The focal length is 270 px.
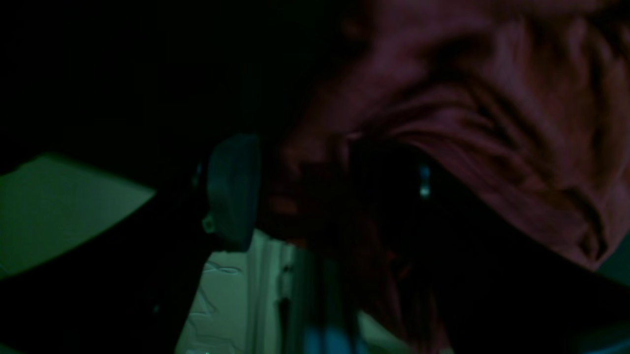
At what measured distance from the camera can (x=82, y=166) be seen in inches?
5.69

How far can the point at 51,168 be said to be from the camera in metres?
0.144

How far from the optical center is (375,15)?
0.108m

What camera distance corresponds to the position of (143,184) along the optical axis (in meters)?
0.150

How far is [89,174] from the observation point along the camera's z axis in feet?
0.482

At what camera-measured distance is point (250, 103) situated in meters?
0.132

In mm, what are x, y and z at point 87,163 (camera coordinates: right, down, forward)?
(-123, -7, 144)

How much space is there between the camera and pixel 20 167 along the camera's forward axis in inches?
5.63

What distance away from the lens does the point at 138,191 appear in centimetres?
15.2

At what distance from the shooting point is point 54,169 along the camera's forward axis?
0.144 meters
